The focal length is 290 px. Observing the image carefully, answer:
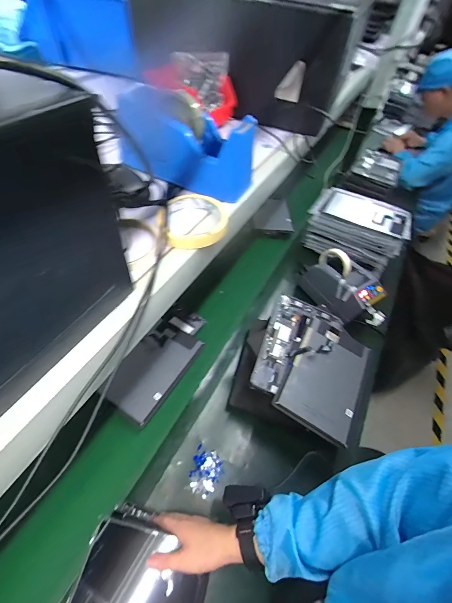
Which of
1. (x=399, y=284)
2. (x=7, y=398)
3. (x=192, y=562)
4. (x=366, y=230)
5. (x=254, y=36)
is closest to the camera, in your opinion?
(x=7, y=398)

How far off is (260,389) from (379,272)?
2.268ft

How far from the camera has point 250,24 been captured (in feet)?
1.591

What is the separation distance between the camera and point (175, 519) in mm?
466

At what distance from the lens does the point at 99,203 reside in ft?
0.684

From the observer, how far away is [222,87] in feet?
1.817

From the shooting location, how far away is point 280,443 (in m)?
0.653

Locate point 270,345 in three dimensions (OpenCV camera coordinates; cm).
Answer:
(9.7, 9.6, 63.2)

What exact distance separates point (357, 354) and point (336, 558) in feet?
1.285

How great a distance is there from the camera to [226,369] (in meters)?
0.759

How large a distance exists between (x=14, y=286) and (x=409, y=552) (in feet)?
1.345

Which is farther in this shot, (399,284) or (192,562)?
(399,284)

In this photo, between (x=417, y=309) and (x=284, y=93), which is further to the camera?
(x=417, y=309)

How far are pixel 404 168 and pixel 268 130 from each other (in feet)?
3.720

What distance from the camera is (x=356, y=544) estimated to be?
0.349 meters

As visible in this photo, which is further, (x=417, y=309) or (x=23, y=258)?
(x=417, y=309)

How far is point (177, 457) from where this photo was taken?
2.099 feet

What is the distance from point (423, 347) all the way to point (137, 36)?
4.825ft

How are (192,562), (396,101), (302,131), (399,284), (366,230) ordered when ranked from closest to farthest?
1. (192,562)
2. (302,131)
3. (366,230)
4. (399,284)
5. (396,101)

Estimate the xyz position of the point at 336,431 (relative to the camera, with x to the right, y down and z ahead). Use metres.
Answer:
(0.213, 0.251, 0.557)

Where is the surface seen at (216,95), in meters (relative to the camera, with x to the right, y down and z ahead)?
(-0.018, -0.401, 0.563)

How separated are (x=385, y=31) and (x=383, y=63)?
19.6cm

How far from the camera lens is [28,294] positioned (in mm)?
193
